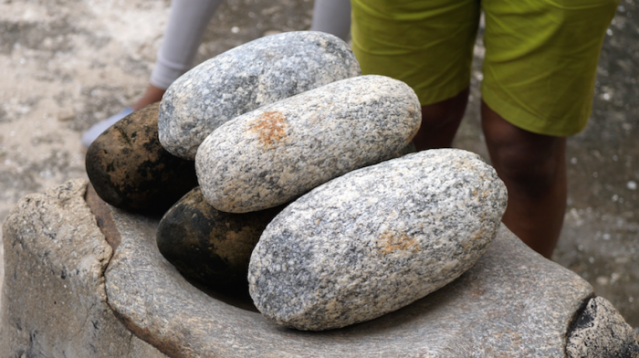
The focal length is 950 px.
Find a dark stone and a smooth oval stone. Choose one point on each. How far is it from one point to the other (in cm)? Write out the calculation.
Dark stone: pixel (211, 241), depth ≈ 121.9 cm
Smooth oval stone: pixel (376, 240), depth ≈ 112.1 cm
Difference in the image plane ≈ 20.6 cm
Depth difference = 121.9 - 112.1 = 9.8 cm
Straight-line distance = √(difference in the image plane² + depth difference²) = √(20.6² + 9.8²) = 22.8 cm
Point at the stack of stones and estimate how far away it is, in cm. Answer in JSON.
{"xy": [302, 185], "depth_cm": 119.5}
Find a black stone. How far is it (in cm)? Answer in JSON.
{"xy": [138, 165], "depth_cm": 128.1}
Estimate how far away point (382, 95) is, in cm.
120.8
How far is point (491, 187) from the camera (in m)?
1.163
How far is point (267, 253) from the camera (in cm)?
115.1
